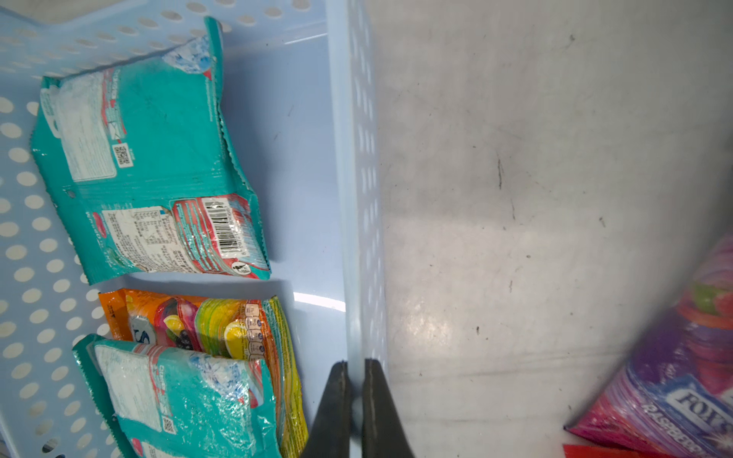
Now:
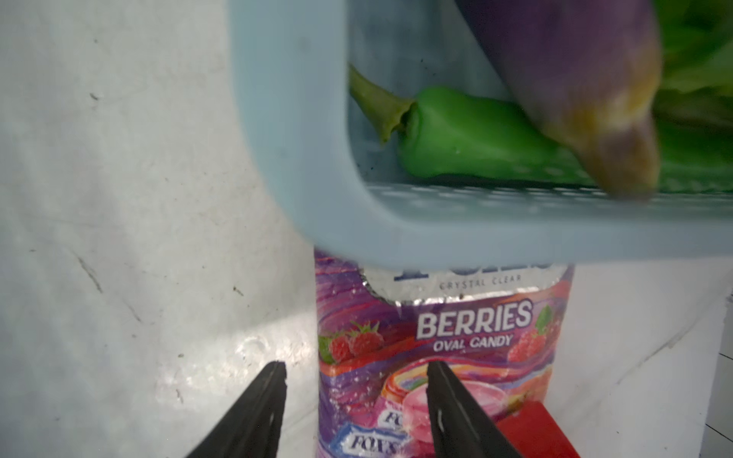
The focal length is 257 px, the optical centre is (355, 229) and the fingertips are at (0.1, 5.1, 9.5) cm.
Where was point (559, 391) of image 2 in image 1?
out of view
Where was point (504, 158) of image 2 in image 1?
out of view
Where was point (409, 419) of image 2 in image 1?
out of view
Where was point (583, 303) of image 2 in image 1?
out of view
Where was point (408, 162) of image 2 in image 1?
out of view
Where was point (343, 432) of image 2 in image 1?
[676, 383]
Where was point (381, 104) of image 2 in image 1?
out of view
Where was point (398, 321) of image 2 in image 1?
out of view
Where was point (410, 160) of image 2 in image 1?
out of view
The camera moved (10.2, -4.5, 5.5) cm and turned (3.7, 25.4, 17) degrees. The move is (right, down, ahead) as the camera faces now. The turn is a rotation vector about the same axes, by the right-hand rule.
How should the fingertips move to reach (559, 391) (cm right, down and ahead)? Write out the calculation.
Match in image 1: out of view, so can't triangulate
Estimated depth ~ 16.6 cm
Right of the camera ~ 13.2 cm
Down from the camera ~ 9.8 cm
From the fingertips = (right, down, depth) - fingertips = (13.2, 9.8, 16.6) - (0.1, 5.1, 9.5) = (13.1, 4.7, 7.1) cm
Would the fingertips close on that exact spot? no
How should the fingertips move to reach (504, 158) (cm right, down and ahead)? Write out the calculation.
Match in image 1: out of view, so can't triangulate
Estimated depth ~ 8.1 cm
Right of the camera = (x - centre x) * depth / focal length = (504 - 355) * 8.1 / 257 = 4.7 cm
Down from the camera = (y - centre y) * depth / focal length = (158 - 229) * 8.1 / 257 = -2.2 cm
From the fingertips = (right, down, depth) - fingertips = (4.7, -2.2, 8.1) - (0.1, 5.1, 9.5) = (4.6, -7.3, -1.4) cm
Would the fingertips close on that exact spot? no
